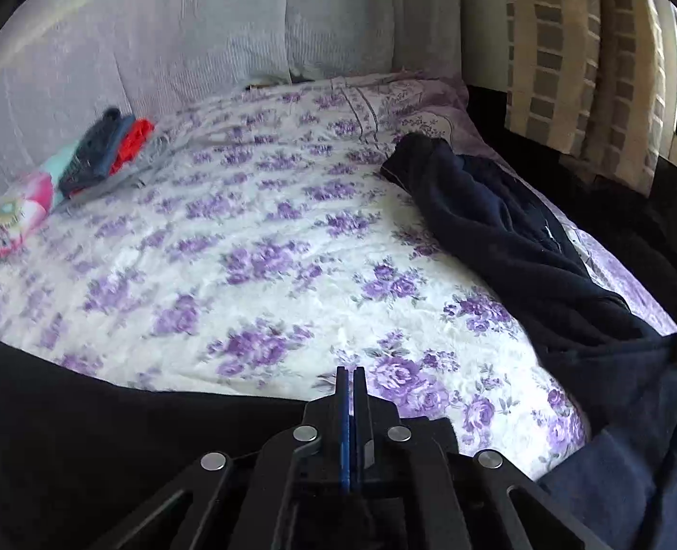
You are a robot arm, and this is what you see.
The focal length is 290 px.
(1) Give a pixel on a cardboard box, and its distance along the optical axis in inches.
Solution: not in the image
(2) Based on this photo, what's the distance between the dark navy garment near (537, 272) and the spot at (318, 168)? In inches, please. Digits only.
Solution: 13.9
